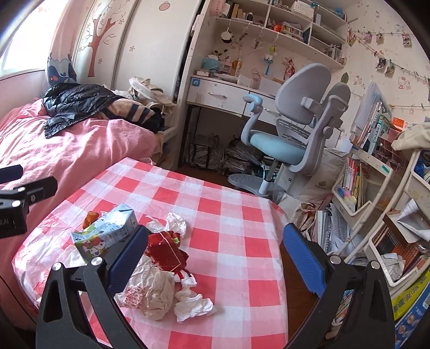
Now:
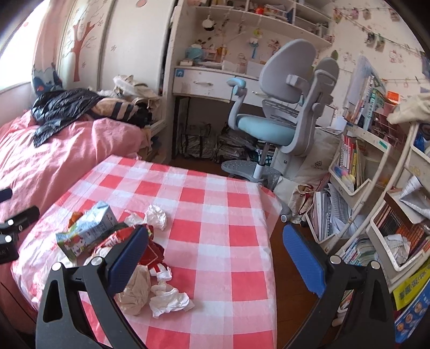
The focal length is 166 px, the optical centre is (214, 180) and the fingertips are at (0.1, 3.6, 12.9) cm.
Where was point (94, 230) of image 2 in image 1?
[116, 234]
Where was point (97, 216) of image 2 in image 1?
[119, 219]
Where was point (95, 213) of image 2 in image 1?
[117, 216]
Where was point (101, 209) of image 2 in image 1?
[124, 213]
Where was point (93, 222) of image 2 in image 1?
[115, 225]
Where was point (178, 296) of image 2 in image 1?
[202, 301]
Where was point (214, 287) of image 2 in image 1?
[233, 294]
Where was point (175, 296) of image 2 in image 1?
[199, 301]
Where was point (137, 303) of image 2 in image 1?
[163, 309]
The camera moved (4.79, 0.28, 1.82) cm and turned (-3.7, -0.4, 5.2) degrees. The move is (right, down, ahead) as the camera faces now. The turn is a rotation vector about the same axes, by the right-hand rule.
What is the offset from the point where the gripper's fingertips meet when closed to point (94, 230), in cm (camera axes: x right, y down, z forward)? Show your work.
Same point in image 1: (116, 234)
Lens distortion: too large to triangulate
Estimated depth ≈ 20.3 cm
Right of the camera ≈ -19.2 cm
Down from the camera ≈ 8.0 cm
From the fingertips = (right, down, depth) - fingertips = (-19.2, 8.0, 20.3) - (0.1, 3.6, 12.9) = (-19.3, 4.4, 7.4) cm
If I closed now, would that point be between the fingertips? no
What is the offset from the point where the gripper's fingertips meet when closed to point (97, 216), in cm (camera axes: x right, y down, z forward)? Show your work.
Same point in image 1: (119, 219)
Lens distortion: too large to triangulate
Estimated depth ≈ 22.1 cm
Right of the camera ≈ -19.6 cm
Down from the camera ≈ 6.1 cm
From the fingertips = (right, down, depth) - fingertips = (-19.6, 6.1, 22.1) - (0.1, 3.6, 12.9) = (-19.7, 2.5, 9.2) cm
If I closed now, would that point be between the fingertips? no
